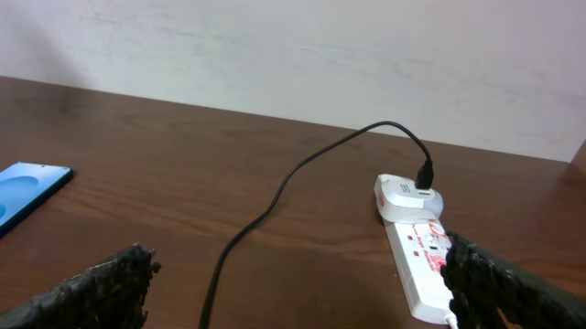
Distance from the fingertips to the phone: 40cm.
